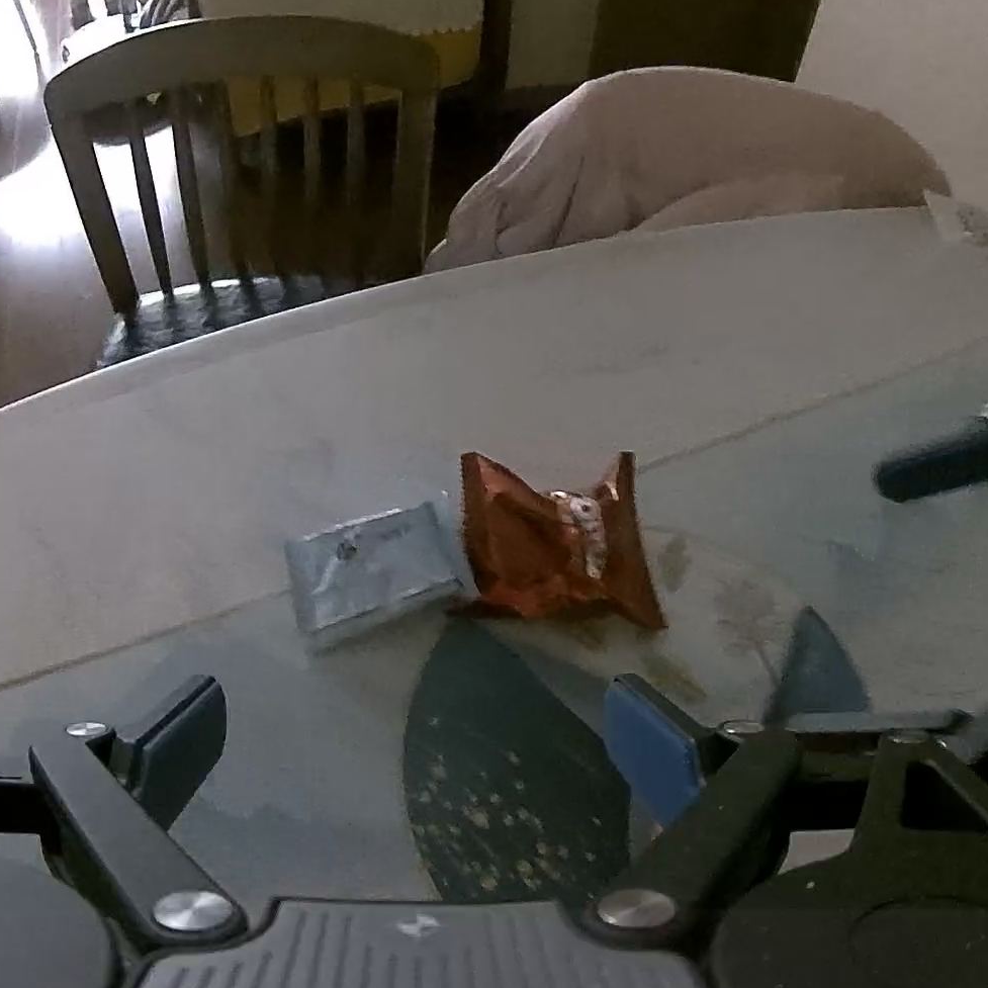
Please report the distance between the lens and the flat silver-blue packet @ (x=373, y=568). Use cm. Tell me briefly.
The estimated depth of the flat silver-blue packet @ (x=373, y=568) from the camera is 35.6 cm.
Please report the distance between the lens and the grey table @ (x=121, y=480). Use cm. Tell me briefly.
The estimated depth of the grey table @ (x=121, y=480) from the camera is 39.8 cm.
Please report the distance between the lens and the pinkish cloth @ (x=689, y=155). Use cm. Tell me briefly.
The estimated depth of the pinkish cloth @ (x=689, y=155) from the camera is 66.5 cm.
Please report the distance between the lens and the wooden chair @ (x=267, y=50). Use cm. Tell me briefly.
The estimated depth of the wooden chair @ (x=267, y=50) from the camera is 71.4 cm.
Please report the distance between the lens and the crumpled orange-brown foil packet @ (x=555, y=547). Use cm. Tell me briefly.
The estimated depth of the crumpled orange-brown foil packet @ (x=555, y=547) from the camera is 33.9 cm.
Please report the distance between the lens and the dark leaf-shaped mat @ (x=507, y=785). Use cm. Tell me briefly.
The estimated depth of the dark leaf-shaped mat @ (x=507, y=785) from the camera is 31.9 cm.
